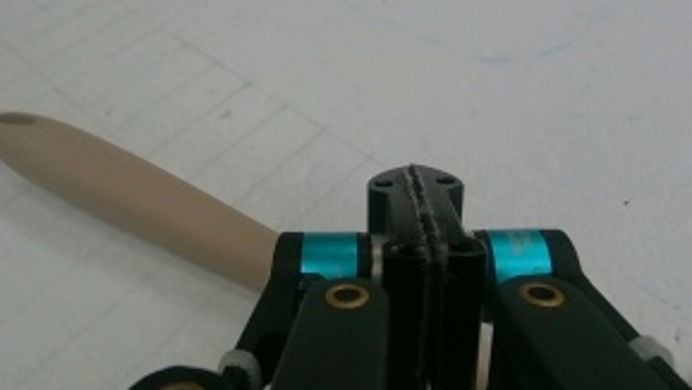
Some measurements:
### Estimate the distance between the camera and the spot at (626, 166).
0.154 metres.

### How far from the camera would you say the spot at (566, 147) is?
0.161 metres.

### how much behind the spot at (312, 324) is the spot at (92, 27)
0.160 metres.

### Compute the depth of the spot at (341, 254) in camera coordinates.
0.081 metres.

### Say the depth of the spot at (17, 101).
0.196 metres.

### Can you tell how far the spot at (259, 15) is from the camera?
0.219 metres.

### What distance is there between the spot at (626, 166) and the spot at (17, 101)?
0.214 metres.

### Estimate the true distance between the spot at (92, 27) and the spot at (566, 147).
0.197 metres.

